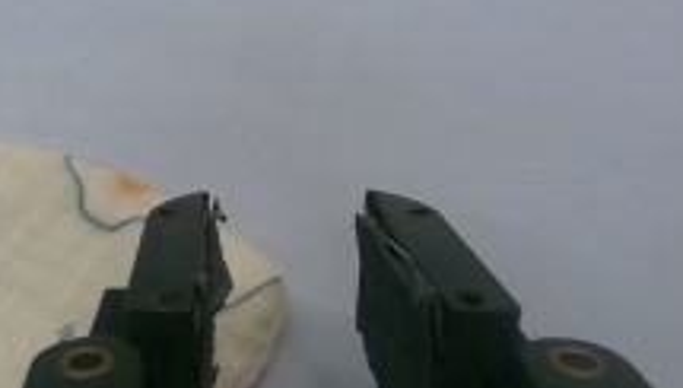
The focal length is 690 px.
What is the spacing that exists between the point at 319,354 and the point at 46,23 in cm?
10.7

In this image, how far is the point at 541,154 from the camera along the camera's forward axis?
15.5 cm

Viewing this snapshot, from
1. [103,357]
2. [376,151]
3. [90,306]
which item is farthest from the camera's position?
[376,151]

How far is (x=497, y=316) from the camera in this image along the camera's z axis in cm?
7.6

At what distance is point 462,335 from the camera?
76mm

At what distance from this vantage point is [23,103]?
15.0cm

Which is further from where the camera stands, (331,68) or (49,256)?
(331,68)

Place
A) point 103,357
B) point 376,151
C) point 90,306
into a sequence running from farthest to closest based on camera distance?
point 376,151
point 90,306
point 103,357

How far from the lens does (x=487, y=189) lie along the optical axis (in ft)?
0.488

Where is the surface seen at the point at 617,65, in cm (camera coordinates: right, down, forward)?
(6.2, -2.9, 17.1)

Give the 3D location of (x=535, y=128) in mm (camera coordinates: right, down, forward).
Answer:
(41, -14, 159)

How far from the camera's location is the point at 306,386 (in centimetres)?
12.3

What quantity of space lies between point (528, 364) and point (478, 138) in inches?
3.42

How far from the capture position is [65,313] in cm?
11.2

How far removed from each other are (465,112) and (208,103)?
0.188 ft

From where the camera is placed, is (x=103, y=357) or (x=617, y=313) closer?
(x=103, y=357)

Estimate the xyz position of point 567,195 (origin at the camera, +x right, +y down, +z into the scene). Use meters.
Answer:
(0.045, 0.000, 0.150)

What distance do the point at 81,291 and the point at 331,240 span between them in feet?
0.164

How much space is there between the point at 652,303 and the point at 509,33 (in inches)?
2.77

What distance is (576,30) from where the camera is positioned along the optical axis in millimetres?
176

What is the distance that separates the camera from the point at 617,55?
0.565ft

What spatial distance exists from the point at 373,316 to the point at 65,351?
4.4 cm

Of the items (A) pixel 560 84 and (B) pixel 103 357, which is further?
(A) pixel 560 84
